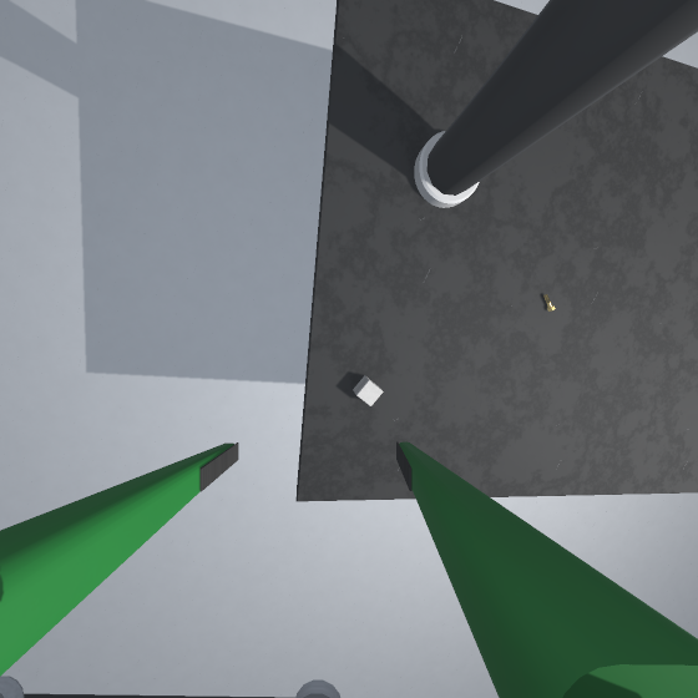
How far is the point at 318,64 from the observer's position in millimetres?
1027

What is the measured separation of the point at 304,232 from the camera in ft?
3.636

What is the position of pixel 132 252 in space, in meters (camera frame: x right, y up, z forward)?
(-0.776, 0.346, 1.022)

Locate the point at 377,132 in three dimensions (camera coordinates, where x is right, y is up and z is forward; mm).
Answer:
(37, 283, 373)

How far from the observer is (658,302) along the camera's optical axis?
19.34 inches

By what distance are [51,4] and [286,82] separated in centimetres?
71.8

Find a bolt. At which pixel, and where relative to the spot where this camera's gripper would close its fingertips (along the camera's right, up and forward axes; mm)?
(549, 303), offset (332, 127, 292)

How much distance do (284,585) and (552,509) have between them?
1437 millimetres

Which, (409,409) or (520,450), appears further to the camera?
(520,450)

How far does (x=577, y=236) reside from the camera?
1.462 feet

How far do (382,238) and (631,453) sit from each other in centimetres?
61.2

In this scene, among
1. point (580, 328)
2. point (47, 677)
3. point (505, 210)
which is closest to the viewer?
point (505, 210)

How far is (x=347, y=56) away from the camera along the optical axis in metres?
0.354

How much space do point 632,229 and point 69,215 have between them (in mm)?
1527

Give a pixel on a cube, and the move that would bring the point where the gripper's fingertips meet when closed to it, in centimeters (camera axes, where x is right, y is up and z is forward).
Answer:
(368, 390), offset (4.4, -0.3, 24.2)

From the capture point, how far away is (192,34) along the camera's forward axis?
0.952 meters

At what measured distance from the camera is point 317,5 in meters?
0.999

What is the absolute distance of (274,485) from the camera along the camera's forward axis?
1250 mm

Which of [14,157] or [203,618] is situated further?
[203,618]
